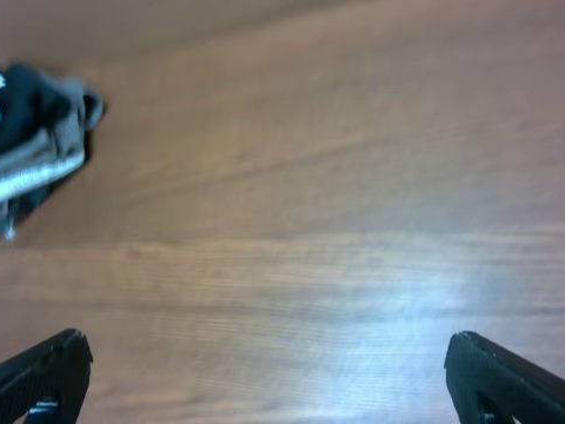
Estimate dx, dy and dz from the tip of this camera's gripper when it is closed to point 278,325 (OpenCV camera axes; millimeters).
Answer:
(0, 77, 281)

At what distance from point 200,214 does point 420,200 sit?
0.25 meters

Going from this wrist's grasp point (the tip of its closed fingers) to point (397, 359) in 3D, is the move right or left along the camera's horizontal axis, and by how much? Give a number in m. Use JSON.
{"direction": "right", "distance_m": 0.102}

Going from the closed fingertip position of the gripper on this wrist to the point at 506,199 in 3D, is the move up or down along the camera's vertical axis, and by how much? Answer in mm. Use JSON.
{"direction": "up", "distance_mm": 46}

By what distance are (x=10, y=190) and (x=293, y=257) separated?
16.70 inches

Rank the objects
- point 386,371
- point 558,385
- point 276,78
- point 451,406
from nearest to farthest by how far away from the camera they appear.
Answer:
point 558,385
point 451,406
point 386,371
point 276,78

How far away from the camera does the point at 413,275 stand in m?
0.36

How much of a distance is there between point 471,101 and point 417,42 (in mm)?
118

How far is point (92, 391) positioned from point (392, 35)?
56.2 centimetres

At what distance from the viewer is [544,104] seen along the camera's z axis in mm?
400

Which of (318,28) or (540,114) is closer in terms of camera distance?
(540,114)

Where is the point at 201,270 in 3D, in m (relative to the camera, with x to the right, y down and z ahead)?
(-0.092, 0.066, 0.430)

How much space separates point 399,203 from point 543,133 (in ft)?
0.51

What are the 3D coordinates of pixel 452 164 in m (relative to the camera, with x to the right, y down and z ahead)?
(0.175, -0.049, 0.400)

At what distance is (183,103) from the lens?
57.5 centimetres

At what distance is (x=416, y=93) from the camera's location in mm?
454

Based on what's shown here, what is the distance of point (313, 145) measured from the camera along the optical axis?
0.46 m

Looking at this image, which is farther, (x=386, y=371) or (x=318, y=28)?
(x=318, y=28)

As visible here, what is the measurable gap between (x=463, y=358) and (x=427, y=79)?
43.5 centimetres

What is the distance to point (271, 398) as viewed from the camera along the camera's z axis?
1.138 ft

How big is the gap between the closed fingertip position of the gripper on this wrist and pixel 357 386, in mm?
272

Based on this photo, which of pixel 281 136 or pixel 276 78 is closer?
pixel 281 136

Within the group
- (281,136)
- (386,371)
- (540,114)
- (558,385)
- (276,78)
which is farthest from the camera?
(276,78)

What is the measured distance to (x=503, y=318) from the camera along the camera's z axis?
0.32 metres

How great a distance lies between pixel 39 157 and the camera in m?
0.54

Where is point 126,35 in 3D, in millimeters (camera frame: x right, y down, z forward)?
(-270, -305, 646)

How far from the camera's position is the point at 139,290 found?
0.44m
